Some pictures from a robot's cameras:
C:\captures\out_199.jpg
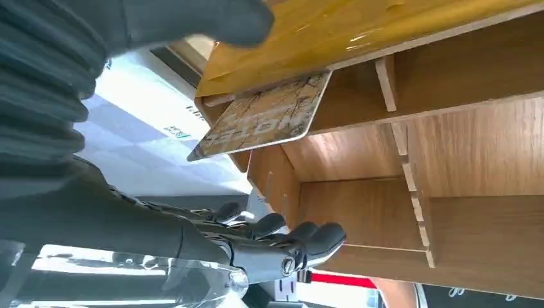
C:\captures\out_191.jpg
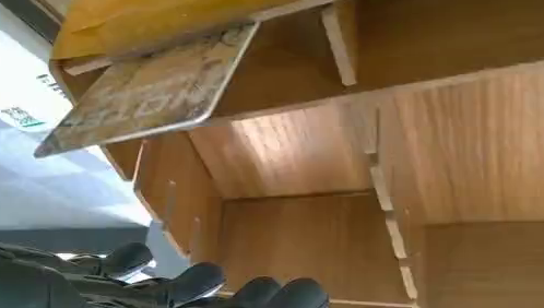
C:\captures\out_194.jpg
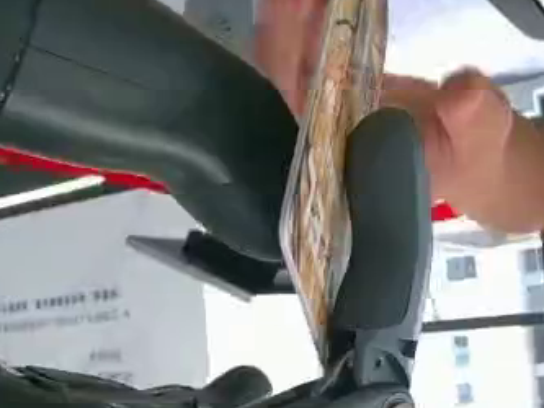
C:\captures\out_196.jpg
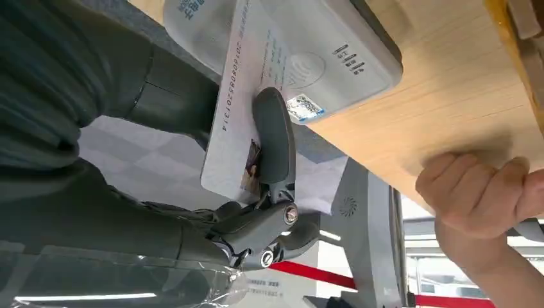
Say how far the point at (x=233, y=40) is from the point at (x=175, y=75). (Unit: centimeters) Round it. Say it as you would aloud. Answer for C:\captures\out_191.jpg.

two centimetres

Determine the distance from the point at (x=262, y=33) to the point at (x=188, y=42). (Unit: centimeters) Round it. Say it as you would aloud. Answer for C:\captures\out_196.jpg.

five centimetres

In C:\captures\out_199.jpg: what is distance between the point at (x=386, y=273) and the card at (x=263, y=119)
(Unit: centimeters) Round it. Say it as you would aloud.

sixteen centimetres

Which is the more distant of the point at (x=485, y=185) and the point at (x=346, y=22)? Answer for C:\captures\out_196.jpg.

the point at (x=485, y=185)

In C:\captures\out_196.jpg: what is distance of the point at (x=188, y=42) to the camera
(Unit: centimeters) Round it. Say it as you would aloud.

sixteen centimetres

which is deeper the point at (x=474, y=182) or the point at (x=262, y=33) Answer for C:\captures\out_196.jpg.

the point at (x=474, y=182)

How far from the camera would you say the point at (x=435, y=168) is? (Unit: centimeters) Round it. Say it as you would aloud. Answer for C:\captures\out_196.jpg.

thirty centimetres

